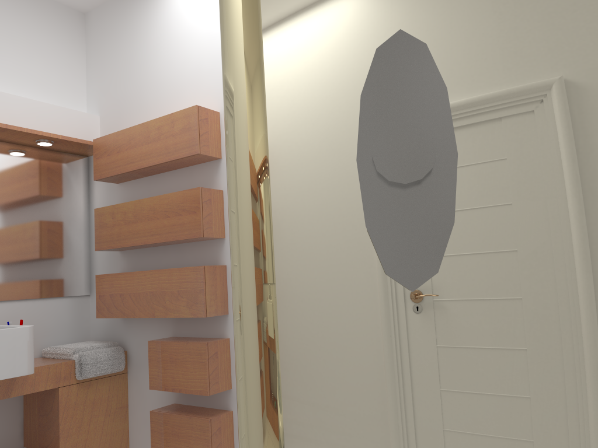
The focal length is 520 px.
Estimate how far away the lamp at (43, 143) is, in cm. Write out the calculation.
Opposite edges: (35, 142), (53, 143)
Real span ≈ 9.9 cm
Span in the image = √((53 - 35)² + (143 - 142)²) = 18 px
Depth = focal length × real span / span in the image = 520 × 9.9 / 18 = 286.0 cm
